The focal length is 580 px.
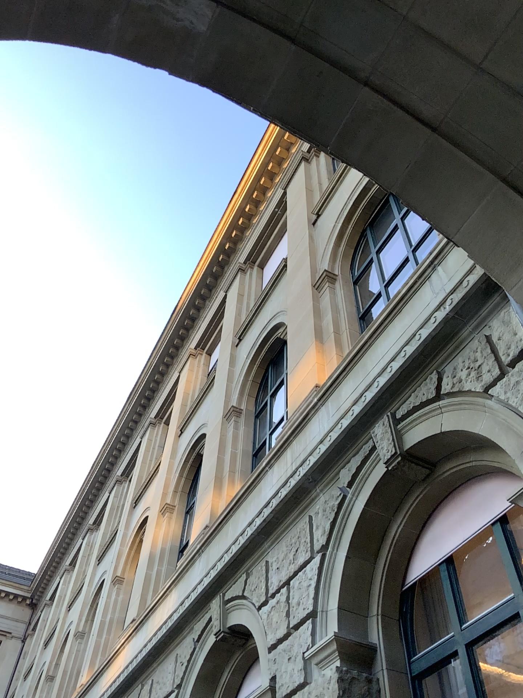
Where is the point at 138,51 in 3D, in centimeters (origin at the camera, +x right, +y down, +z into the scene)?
(-51, -123, 245)

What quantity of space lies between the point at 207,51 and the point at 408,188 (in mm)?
1170

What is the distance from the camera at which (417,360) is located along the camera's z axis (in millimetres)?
4941

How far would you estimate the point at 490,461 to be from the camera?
4.24m

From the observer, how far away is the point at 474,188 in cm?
277

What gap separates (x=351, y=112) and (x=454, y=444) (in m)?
2.67

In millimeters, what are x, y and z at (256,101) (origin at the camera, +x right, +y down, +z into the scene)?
(-21, -1179, 2836)

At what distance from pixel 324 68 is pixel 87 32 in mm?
1128

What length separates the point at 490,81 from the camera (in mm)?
2637

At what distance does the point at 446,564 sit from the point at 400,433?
106cm

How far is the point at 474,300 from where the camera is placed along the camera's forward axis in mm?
4422

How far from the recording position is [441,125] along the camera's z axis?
9.20ft

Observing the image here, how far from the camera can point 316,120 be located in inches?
115

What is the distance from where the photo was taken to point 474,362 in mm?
4262

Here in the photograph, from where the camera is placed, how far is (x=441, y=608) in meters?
4.39

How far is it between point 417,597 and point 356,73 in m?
4.02

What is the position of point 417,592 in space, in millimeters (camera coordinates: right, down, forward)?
(1296, 2064, 4812)
